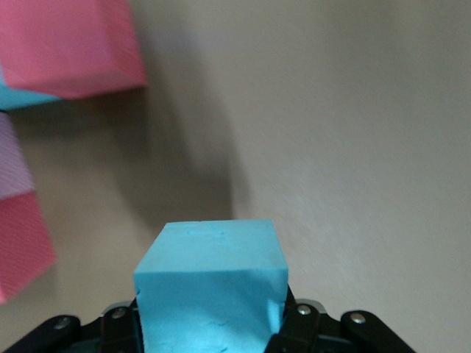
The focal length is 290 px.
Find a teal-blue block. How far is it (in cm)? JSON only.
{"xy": [211, 277], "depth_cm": 11.0}
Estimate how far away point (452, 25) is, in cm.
20.8
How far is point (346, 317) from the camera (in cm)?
10.6
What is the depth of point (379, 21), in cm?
20.6
